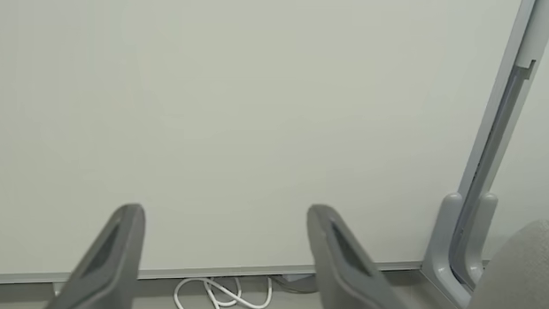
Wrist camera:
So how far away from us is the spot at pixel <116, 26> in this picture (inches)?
23.9 in
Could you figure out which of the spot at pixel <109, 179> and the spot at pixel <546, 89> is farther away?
The spot at pixel <546, 89>
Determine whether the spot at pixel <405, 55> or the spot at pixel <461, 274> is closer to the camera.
The spot at pixel <405, 55>
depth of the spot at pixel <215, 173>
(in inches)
28.7 in
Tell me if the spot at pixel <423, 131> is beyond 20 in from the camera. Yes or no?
Yes
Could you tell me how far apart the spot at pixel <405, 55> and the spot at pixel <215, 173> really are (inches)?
14.3 in
